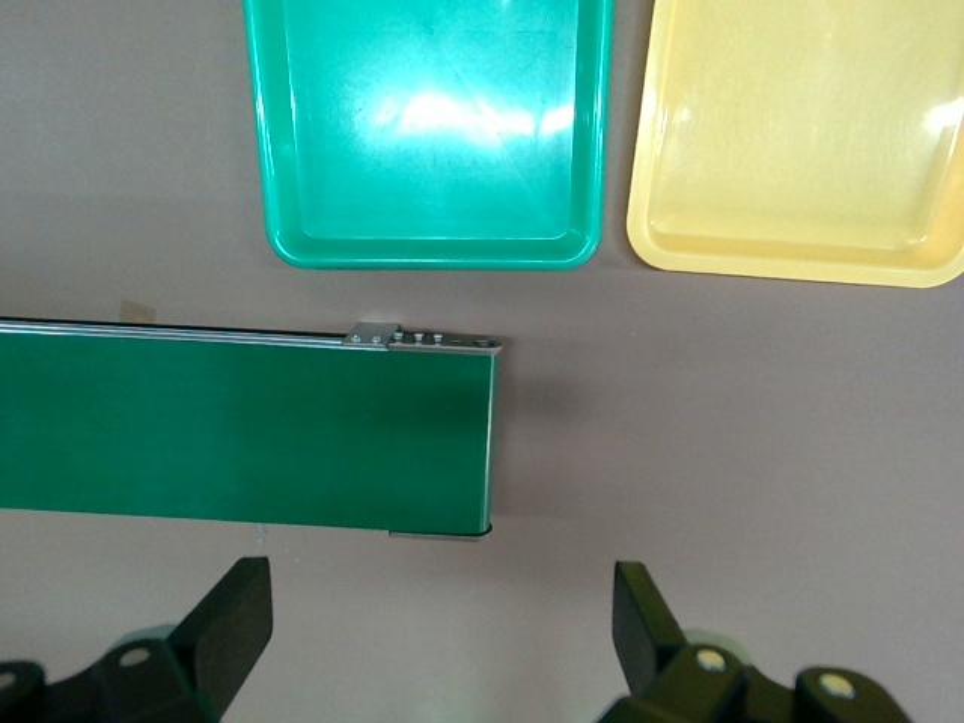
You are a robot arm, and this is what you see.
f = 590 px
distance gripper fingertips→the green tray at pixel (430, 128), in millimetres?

362

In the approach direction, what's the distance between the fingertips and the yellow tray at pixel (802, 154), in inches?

11.5

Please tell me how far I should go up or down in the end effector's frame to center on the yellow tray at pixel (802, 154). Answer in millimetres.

up by 184

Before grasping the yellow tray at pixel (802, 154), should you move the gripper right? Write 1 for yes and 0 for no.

1

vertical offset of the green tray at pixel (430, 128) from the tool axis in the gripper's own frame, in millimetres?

up by 203

